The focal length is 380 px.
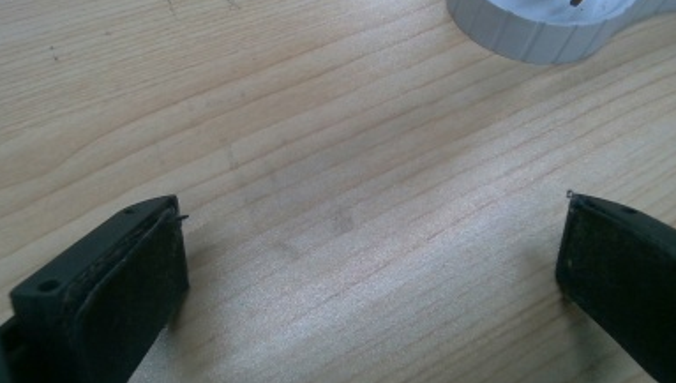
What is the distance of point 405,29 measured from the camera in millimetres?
136

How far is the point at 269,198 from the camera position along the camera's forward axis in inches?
4.20

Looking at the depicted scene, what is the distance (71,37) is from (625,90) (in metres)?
0.190

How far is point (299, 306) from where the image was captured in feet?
0.309

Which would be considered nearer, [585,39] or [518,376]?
[518,376]

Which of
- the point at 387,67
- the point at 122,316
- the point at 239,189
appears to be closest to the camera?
the point at 122,316

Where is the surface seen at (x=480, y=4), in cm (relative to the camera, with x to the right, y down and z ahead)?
(4.7, -6.1, 12.5)

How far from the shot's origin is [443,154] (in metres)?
0.114

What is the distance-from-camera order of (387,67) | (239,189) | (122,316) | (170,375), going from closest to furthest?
(122,316), (170,375), (239,189), (387,67)

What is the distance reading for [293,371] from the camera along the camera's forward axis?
0.088 metres

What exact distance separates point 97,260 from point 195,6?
0.115 m

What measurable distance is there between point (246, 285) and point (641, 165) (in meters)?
0.117

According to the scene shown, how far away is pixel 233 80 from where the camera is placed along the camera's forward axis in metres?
0.125

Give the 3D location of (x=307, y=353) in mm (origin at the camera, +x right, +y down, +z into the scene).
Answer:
(-7, 38, 89)

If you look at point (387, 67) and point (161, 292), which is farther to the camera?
point (387, 67)

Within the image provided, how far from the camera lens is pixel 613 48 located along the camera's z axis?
133 millimetres

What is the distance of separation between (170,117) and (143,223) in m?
0.057

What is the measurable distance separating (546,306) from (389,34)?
3.89 inches

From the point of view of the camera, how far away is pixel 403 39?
134 millimetres

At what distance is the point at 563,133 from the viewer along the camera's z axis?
0.385 ft

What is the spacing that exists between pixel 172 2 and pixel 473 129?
0.119m

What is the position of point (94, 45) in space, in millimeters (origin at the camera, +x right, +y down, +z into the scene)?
(-86, -52, 131)

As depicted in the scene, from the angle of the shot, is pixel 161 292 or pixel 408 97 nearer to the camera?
pixel 161 292
